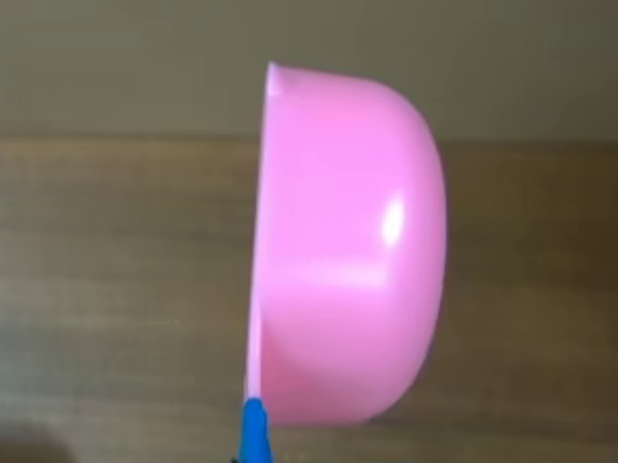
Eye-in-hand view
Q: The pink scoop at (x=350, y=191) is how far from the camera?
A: Measured from the camera, the pink scoop at (x=350, y=191) is 0.110 metres away.
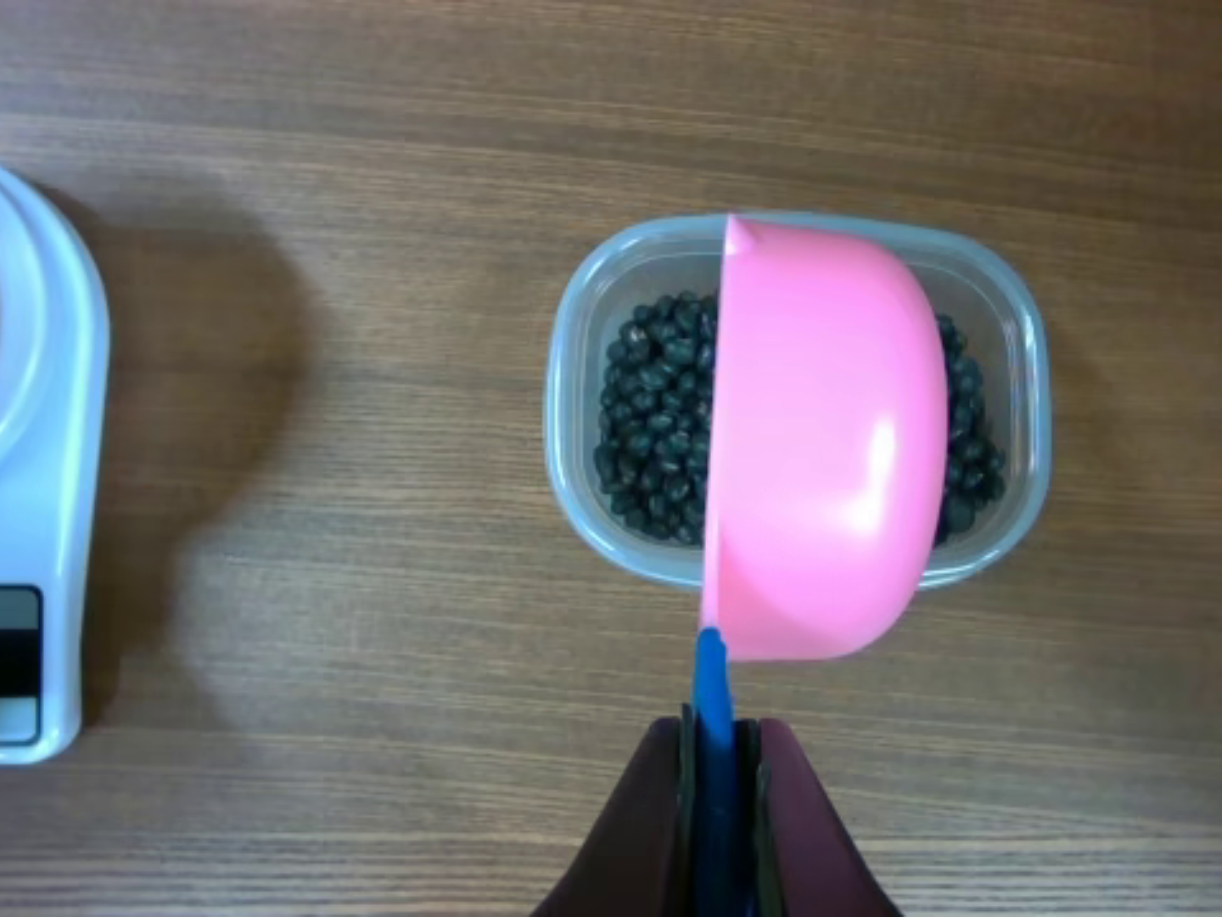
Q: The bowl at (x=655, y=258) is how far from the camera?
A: Measured from the camera, the bowl at (x=655, y=258) is 0.269 metres away.
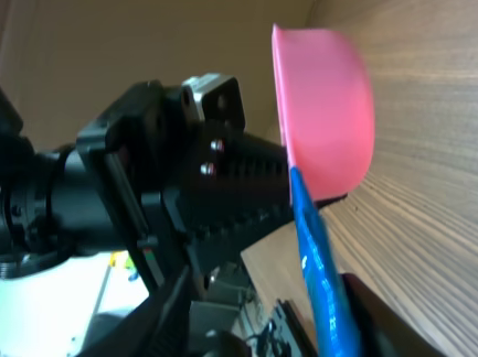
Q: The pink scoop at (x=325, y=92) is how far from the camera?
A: Measured from the camera, the pink scoop at (x=325, y=92) is 0.122 metres away.
